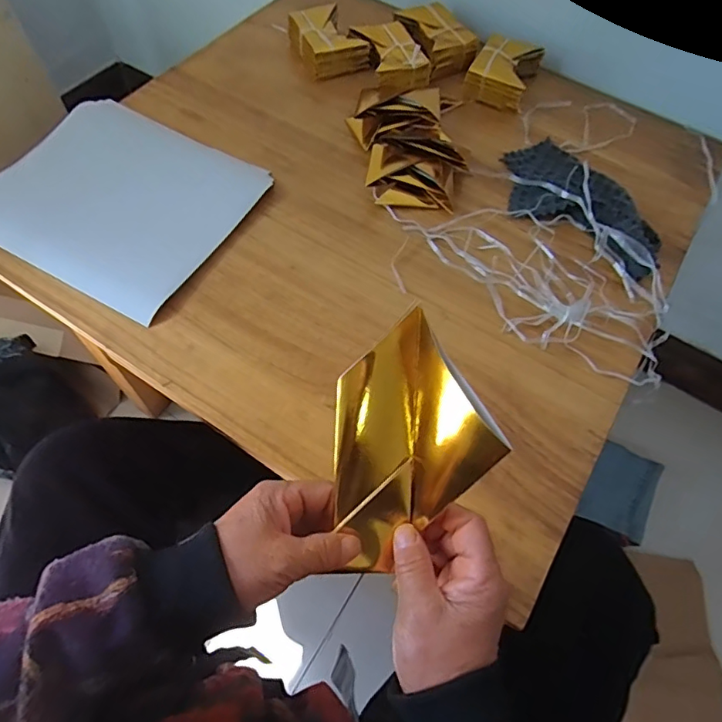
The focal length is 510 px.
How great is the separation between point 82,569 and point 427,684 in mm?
191

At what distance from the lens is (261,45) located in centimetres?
70.3

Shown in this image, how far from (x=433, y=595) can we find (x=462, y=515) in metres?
0.050

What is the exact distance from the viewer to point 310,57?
0.650 metres

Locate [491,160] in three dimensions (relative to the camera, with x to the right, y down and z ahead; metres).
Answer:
(0.156, -0.240, 0.610)

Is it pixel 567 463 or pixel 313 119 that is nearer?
pixel 567 463

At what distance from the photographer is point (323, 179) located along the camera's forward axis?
1.920ft

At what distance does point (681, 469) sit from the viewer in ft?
3.189

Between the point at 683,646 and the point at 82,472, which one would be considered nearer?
the point at 82,472

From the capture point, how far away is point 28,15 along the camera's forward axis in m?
1.024

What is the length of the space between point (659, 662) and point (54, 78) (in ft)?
5.208

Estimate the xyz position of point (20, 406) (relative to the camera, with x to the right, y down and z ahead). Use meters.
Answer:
(-0.533, 0.072, 0.798)

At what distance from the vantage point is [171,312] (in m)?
0.487

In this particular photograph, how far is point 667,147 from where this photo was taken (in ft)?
2.095

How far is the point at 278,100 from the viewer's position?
64.3cm

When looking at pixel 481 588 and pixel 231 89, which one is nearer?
pixel 481 588

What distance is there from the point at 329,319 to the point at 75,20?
108.2cm

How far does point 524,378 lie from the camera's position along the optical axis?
0.472 metres

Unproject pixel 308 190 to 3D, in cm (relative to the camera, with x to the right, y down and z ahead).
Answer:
(-5.9, -19.2, 57.7)

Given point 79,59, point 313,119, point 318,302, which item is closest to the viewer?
point 318,302

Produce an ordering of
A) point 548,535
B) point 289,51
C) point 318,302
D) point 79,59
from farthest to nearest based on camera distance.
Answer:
point 79,59 > point 289,51 > point 318,302 > point 548,535

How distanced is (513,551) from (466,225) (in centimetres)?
33.4

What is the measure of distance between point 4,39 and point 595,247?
3.400 feet
